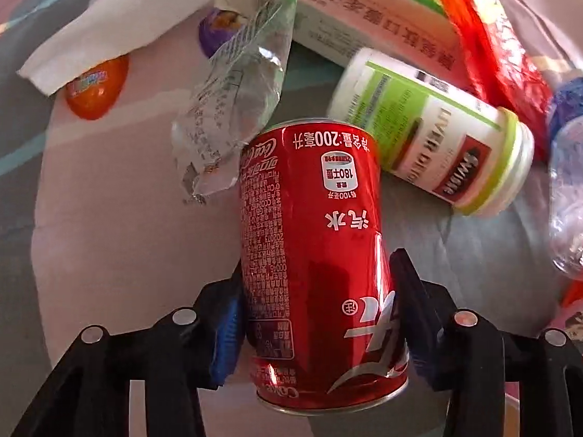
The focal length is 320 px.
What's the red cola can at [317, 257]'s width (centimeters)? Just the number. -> 4.7
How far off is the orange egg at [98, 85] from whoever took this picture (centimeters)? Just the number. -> 15.6
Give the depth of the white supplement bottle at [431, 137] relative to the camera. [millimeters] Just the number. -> 123
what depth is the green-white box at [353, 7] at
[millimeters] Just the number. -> 149
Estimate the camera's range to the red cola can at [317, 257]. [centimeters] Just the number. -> 9.0
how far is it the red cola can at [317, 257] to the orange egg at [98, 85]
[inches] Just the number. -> 6.7
